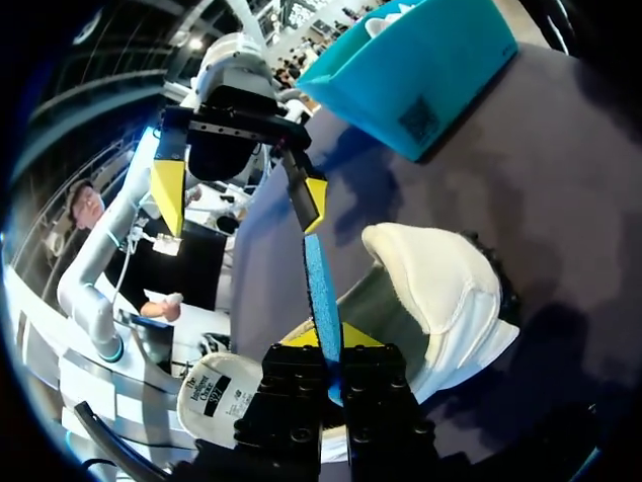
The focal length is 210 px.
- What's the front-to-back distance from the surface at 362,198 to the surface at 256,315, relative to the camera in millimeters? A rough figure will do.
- Approx. 157 millimetres
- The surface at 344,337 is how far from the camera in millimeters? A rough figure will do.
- Approx. 93 millimetres
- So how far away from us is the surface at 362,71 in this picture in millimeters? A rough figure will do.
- Approx. 146 millimetres
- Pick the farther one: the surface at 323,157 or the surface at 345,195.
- The surface at 323,157
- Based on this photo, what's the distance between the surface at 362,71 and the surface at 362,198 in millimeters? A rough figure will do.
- Approx. 173 millimetres
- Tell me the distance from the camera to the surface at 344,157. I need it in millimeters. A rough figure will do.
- Approx. 371 millimetres
